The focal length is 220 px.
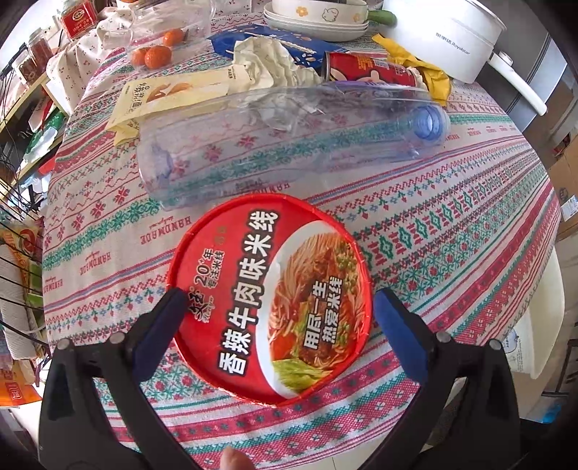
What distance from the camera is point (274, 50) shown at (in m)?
0.130

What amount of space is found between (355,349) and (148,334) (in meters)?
0.099

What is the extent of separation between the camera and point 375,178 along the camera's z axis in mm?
153

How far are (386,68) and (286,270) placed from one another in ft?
0.608

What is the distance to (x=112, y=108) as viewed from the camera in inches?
7.86

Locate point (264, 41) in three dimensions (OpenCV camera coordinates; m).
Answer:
(-0.012, -0.143, 0.126)

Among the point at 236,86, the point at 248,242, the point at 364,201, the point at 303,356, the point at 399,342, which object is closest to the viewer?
the point at 399,342

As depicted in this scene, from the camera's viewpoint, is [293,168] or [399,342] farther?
[293,168]

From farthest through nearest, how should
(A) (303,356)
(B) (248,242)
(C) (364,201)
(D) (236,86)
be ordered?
(D) (236,86) > (C) (364,201) > (B) (248,242) > (A) (303,356)

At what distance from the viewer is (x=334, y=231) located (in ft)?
0.399

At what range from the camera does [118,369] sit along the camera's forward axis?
0.153ft

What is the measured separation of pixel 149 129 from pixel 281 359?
0.471 feet

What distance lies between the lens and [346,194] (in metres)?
0.148

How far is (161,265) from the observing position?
129 mm

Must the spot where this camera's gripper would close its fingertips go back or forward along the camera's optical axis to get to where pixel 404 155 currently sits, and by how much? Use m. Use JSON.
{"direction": "forward", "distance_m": 0.030}

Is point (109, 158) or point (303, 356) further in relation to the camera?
point (109, 158)

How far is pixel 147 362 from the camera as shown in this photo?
2.45 inches

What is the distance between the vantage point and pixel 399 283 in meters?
0.124

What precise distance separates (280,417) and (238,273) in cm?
9.1

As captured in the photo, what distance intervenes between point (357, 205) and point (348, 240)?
0.118 feet

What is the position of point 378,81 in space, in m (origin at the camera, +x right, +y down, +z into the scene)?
(0.083, -0.122, 0.143)

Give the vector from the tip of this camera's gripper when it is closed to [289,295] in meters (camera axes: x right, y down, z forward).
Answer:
(0.005, -0.001, -0.024)

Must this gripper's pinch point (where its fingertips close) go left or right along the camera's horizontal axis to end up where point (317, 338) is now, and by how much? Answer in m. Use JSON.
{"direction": "right", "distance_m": 0.019}

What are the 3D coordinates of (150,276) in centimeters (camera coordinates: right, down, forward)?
(-8.5, 3.2, 12.6)

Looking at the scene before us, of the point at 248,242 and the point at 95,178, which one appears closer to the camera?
the point at 248,242

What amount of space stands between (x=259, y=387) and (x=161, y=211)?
0.130 meters

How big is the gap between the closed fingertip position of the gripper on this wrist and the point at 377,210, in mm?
83
